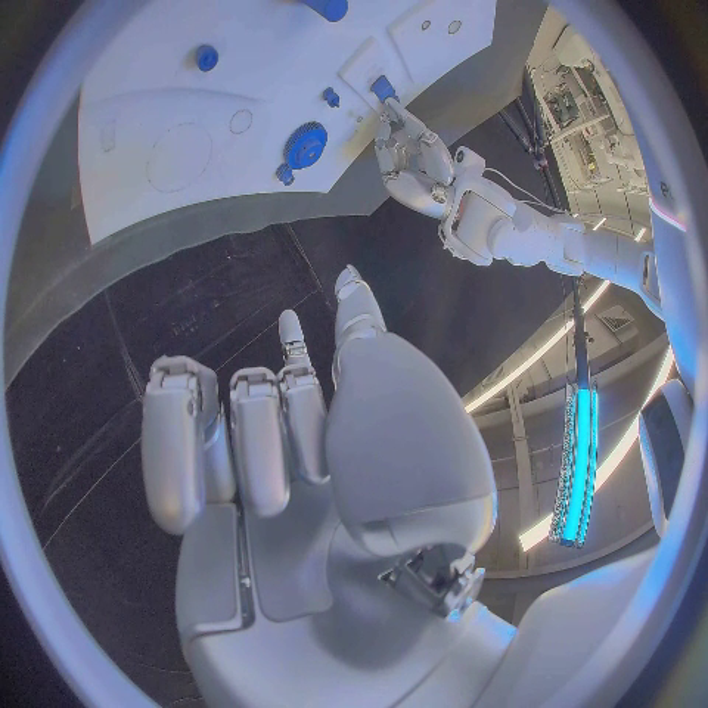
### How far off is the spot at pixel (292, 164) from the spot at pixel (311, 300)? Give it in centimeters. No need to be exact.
The spot at pixel (311, 300) and the spot at pixel (292, 164) sit about 76cm from each other.

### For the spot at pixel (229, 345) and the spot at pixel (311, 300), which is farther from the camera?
Between the spot at pixel (229, 345) and the spot at pixel (311, 300), the object deeper in the scene is the spot at pixel (311, 300).

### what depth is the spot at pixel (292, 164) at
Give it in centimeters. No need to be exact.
The distance from the camera to the spot at pixel (292, 164) is 21cm.

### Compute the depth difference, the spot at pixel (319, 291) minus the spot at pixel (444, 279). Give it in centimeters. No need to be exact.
The depth of the spot at pixel (319, 291) exceeds that of the spot at pixel (444, 279) by 16cm.

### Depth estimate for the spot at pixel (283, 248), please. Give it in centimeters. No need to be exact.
From the lens, the spot at pixel (283, 248) is about 89cm away.

